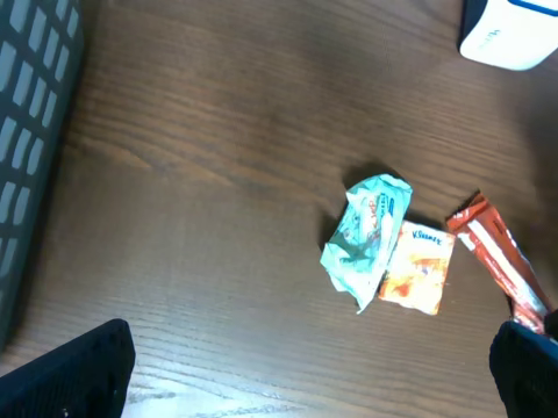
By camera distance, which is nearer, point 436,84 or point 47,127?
point 47,127

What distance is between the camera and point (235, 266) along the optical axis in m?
0.34

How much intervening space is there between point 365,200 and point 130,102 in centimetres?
22.5

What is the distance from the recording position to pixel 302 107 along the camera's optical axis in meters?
0.36

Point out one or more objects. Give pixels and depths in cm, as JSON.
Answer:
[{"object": "teal packet", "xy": [367, 237], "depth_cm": 31.2}, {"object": "orange packet", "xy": [417, 269], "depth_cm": 31.7}, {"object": "scanner", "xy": [516, 28], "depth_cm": 32.6}, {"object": "bar", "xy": [498, 256], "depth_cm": 34.3}]

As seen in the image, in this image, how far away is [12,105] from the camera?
0.25 meters

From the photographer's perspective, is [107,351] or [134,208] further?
[134,208]

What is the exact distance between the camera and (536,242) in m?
0.37

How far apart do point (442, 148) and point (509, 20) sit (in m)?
0.13

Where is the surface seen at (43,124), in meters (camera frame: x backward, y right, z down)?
(-0.298, -0.177, -0.064)

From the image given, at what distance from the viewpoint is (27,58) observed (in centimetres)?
25.2

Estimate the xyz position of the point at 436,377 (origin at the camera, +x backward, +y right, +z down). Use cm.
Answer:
(-34.1, 14.8, 15.9)

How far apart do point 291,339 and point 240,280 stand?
0.228 feet

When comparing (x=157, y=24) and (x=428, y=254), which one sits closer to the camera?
(x=428, y=254)

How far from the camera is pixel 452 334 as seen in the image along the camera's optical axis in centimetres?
34.7

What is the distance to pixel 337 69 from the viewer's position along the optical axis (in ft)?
1.21

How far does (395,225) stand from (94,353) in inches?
10.67

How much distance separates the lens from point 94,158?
13.28 inches
